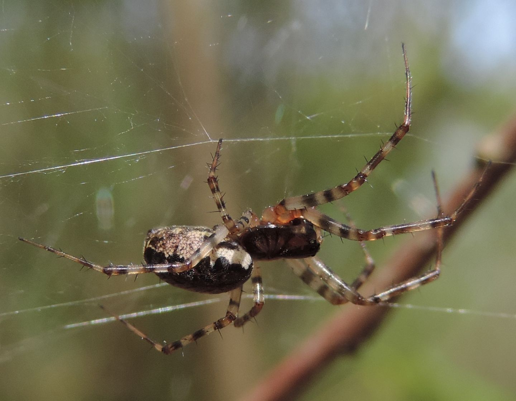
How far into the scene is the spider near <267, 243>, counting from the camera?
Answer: About 2.2 centimeters.
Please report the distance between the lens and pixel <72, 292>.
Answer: About 2.6 centimeters.
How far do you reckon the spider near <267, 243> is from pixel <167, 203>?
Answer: About 0.7 centimeters.
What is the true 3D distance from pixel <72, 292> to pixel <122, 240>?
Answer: About 0.4 centimeters.
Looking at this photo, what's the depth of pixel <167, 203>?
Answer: About 2.7 centimeters.
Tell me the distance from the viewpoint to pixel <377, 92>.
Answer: About 2.6 centimeters.
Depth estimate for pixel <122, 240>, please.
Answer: About 2.6 centimeters.
